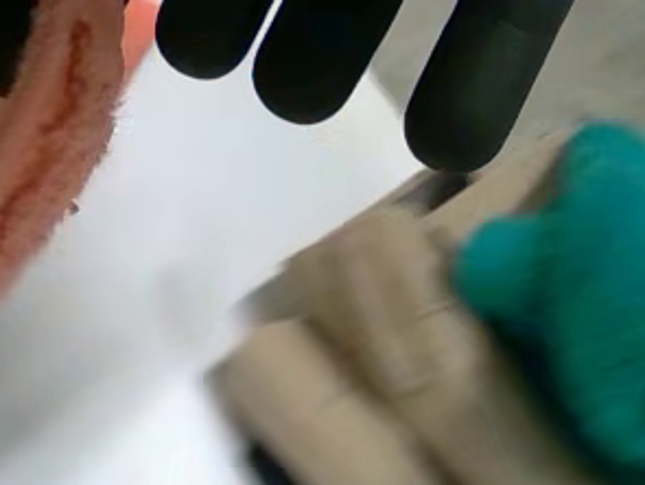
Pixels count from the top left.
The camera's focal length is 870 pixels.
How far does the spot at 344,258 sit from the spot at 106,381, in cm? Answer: 8.7 centimeters
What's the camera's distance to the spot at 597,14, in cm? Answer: 61.3 centimeters
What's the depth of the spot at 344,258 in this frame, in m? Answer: 0.293 meters
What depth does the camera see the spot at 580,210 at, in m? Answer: 0.268 meters
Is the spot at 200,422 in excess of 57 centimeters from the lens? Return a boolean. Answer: False
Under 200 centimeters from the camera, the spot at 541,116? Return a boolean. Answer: True
